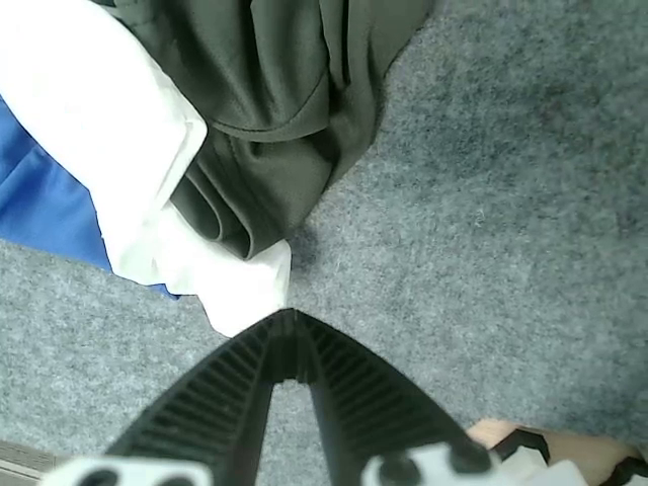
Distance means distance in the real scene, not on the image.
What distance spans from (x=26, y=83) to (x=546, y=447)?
10.83 inches

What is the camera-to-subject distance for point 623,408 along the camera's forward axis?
0.698 ft

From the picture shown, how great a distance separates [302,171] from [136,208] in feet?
0.21

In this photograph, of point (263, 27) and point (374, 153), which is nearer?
point (263, 27)

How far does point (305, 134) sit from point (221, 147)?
3.4cm

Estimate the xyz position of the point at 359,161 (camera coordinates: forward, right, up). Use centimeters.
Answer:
(20.5, 1.7, 3.7)

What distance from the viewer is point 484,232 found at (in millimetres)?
206

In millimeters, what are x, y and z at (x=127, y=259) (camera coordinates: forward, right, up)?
(183, -78, -6)

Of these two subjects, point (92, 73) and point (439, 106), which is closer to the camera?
point (92, 73)

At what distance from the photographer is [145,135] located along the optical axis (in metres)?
0.16

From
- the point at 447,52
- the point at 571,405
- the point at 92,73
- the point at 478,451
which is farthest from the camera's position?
the point at 571,405

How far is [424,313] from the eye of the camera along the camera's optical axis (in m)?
0.22

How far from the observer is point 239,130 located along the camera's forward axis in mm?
169

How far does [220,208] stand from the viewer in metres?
0.17

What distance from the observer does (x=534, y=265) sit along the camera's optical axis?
0.676 feet

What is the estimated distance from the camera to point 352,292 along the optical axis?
8.68 inches

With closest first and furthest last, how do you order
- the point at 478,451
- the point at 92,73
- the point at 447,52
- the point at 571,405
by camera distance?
1. the point at 478,451
2. the point at 92,73
3. the point at 447,52
4. the point at 571,405

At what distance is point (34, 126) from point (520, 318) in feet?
0.71

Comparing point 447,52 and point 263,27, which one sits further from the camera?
point 447,52

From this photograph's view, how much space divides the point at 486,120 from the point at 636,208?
7.4cm

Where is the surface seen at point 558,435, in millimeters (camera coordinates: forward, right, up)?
(225, 116, -94)

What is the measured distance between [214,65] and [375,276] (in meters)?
0.12

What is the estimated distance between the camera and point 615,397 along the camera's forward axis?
212 mm
